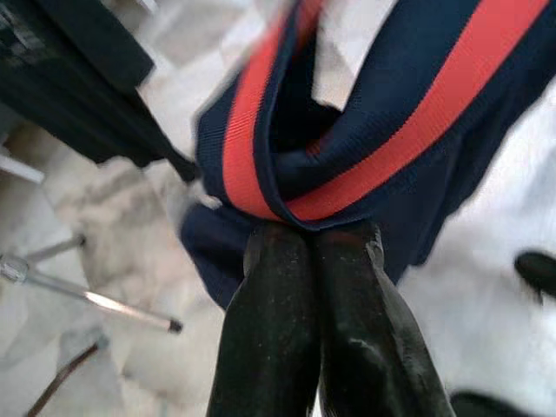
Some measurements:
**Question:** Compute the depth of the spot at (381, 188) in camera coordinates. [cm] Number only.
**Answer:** 7.7

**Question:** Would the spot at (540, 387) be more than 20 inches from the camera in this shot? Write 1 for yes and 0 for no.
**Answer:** 1

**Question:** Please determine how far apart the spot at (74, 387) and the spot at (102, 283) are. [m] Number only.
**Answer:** 0.264

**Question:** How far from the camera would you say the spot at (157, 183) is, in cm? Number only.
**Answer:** 101.1

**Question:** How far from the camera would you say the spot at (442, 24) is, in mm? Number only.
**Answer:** 70

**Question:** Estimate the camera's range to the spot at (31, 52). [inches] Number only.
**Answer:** 20.6

